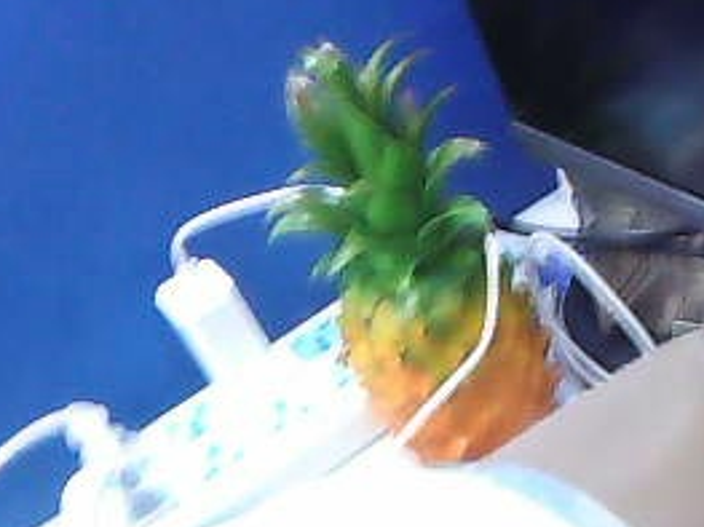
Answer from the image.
Q1. Which one is less deep in the scene, point (357, 116) or point (105, 453)? Answer in a sentence.
A1. Between point (357, 116) and point (105, 453), the one more in the foreground is point (357, 116).

Q2. Could you check if point (488, 132) is closer to the camera than 50 centimetres? (yes/no)
A2. no

Q3. At what distance from the camera does point (501, 20) appear? (in cm) No need to be exact. Answer in a sentence.
A3. The camera sees point (501, 20) at a depth of 48 centimetres.

Q4. For this photo, is point (346, 191) or point (327, 399) closer to the camera? Answer in a sentence.
A4. Of the two, point (346, 191) and point (327, 399), the one nearest the camera is point (346, 191).

